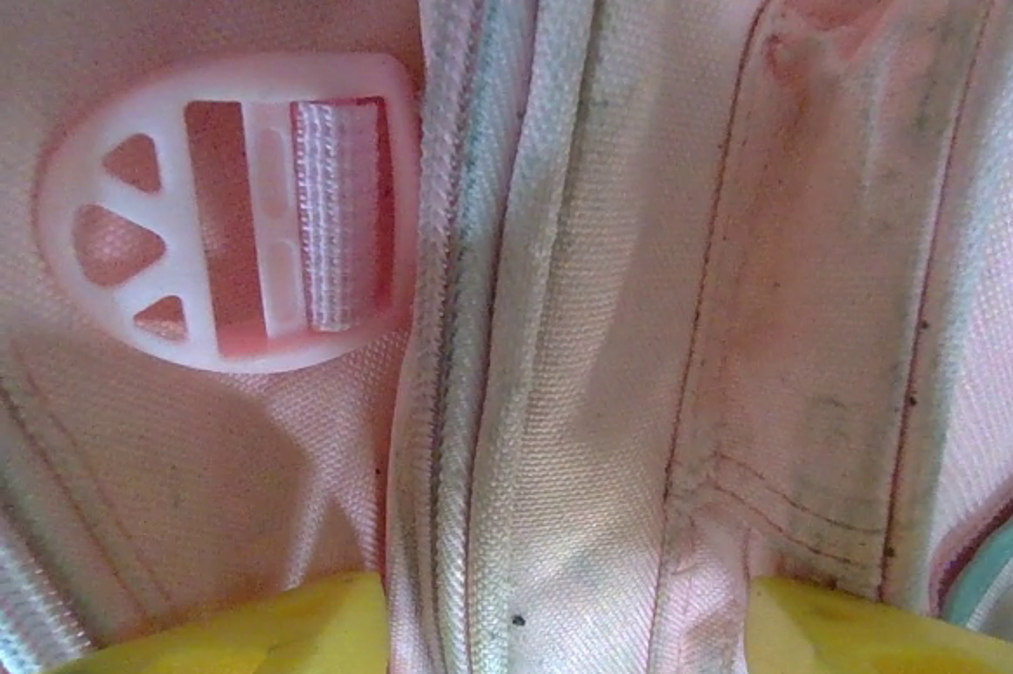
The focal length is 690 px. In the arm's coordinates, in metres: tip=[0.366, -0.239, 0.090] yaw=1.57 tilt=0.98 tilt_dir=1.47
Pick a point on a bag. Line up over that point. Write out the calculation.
Bag: at (748, 322)
Going straight down, the gripper lands at: (556, 603)
Offset right in the picture ≈ 0.037 m
Offset up in the picture ≈ 0.030 m
Picture right, in the arm's axes = (cos(yaw), sin(yaw)) = (cos(1.57), sin(1.57)) = (0.001, 1.000)
Picture up, in the arm's axes = (-sin(yaw), cos(yaw)) = (-1.000, 0.001)
Move = offset right · picture right + offset up · picture up = 0.037 · (0.001, 1.000) + 0.030 · (-1.000, 0.001) = (-0.030, 0.037) m
Goal = tip + move = (0.366, -0.239) + (-0.030, 0.037) = (0.336, -0.202) m
Length of the move = √((-0.030)² + 0.037²) = 0.048 m
Lined up before moving (within 0.02 m)? 0.048 ≥ 0.02, so no
